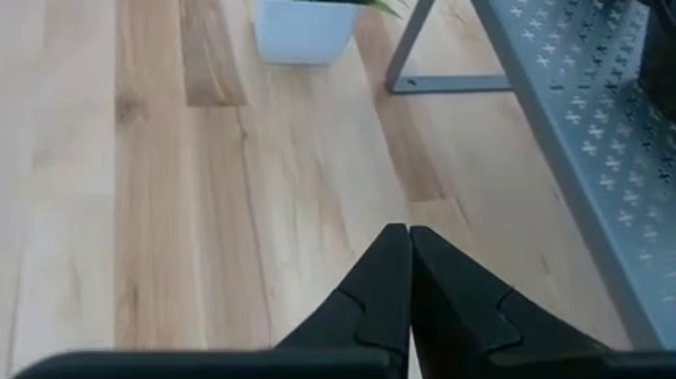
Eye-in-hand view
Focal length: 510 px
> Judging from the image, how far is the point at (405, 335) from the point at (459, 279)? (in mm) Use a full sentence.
A straight line from the point at (405, 335) to the point at (459, 279) would be 19 millimetres long.
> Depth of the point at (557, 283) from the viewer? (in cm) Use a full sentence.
The distance between the lens and the point at (557, 283) is 33 centimetres.
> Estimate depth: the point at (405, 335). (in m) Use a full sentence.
Along the camera's viewing axis, the point at (405, 335) is 0.06 metres out.
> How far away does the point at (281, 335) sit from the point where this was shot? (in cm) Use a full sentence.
Measured from the camera, the point at (281, 335) is 28 centimetres away.
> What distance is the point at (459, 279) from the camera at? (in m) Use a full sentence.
Relative to the camera, the point at (459, 279) sits at a depth of 0.08 metres.
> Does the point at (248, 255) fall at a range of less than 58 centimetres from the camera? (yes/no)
Yes
